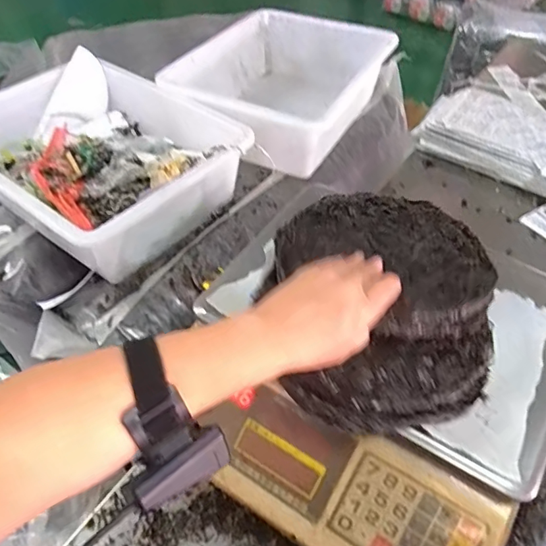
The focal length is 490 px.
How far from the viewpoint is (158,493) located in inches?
12.15

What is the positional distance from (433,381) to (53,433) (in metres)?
0.262

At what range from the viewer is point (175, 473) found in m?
0.318

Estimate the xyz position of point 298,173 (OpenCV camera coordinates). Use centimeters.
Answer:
(3.9, -15.0, 73.9)

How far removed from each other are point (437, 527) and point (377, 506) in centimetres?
4.9

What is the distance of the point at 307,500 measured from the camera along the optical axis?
0.422 meters

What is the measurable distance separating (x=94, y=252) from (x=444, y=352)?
14.61 inches

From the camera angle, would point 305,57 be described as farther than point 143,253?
Yes

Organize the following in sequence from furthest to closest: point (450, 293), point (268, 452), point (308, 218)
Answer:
point (308, 218), point (268, 452), point (450, 293)

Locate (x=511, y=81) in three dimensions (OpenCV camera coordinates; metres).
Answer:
(0.653, -0.523, 1.323)

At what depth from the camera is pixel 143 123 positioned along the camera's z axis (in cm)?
78.4

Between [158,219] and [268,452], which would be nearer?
[268,452]

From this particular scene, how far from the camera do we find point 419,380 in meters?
0.370

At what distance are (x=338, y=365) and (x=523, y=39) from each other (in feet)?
5.242

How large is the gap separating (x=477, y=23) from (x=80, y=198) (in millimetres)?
1481

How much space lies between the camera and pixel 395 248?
18.07 inches

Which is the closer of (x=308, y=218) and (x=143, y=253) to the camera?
(x=308, y=218)

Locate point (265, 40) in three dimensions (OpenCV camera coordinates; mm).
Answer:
(-15, -443, 937)

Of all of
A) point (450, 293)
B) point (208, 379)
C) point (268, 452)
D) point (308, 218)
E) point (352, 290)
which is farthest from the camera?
point (308, 218)

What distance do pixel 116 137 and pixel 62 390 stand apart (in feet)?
1.797

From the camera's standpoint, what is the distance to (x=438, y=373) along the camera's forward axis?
0.372 meters

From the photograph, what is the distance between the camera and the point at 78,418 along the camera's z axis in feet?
0.894

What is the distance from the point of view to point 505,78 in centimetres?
132.4
